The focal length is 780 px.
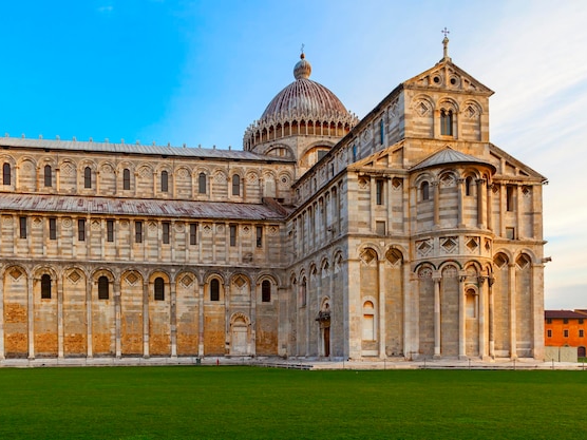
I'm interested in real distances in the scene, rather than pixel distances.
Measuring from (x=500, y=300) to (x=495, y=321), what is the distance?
1458 mm

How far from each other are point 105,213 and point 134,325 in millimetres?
9452

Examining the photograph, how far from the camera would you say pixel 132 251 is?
210ft

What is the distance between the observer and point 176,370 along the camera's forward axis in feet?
143

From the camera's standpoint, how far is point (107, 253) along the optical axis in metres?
63.7

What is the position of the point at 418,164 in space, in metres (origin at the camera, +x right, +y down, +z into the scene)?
(7.85, -3.51, 48.96)

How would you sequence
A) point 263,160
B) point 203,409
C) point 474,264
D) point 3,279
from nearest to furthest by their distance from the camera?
point 203,409 → point 474,264 → point 3,279 → point 263,160

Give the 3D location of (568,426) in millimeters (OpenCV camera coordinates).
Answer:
(5552, 4177, 15744)

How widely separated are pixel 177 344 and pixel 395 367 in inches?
1077

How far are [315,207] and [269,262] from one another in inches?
427

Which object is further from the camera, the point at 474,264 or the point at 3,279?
the point at 3,279

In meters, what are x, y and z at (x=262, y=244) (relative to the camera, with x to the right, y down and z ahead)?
(-2.66, 2.08, 66.83)

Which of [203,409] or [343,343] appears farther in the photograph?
[343,343]

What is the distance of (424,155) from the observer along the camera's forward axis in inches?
1943

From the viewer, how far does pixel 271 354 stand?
65.9 meters

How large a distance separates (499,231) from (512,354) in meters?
7.71

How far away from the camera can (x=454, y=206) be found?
4692 cm

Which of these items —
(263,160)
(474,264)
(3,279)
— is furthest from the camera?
(263,160)

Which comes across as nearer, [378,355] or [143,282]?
[378,355]

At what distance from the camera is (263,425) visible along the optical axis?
52.7 ft

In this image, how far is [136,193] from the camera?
71.2m

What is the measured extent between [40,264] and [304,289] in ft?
69.1

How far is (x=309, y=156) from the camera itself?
74.8 meters
